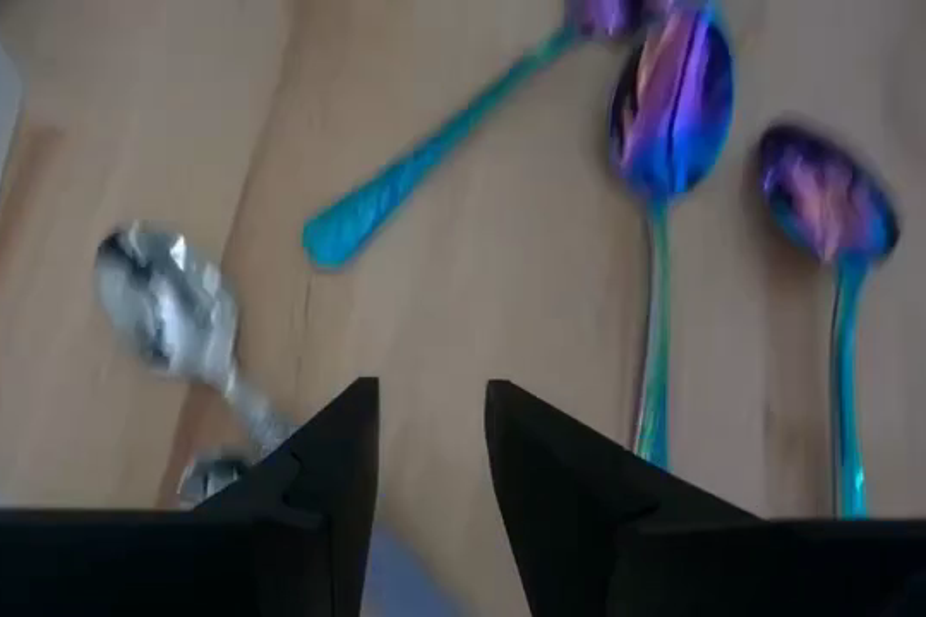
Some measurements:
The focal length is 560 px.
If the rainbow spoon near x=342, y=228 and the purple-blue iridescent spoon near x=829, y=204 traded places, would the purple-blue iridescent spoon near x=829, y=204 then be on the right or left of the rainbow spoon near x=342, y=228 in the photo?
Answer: Left.
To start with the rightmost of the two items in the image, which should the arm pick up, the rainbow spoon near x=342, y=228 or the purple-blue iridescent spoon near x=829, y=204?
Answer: The purple-blue iridescent spoon.
